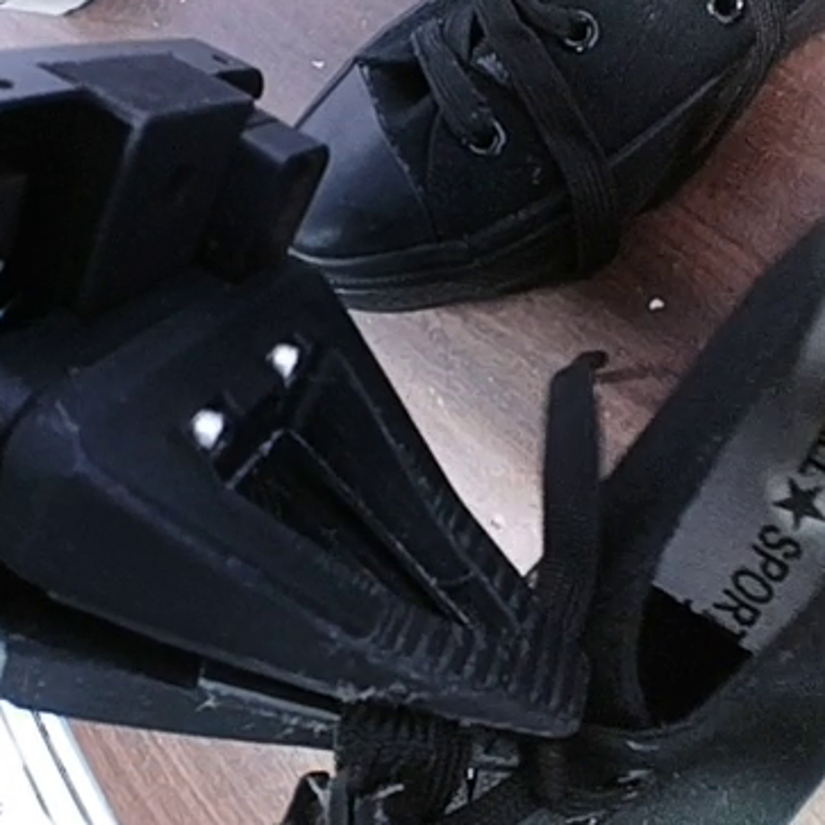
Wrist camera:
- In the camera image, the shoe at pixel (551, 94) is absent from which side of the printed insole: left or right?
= right
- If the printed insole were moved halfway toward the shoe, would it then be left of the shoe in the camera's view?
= no
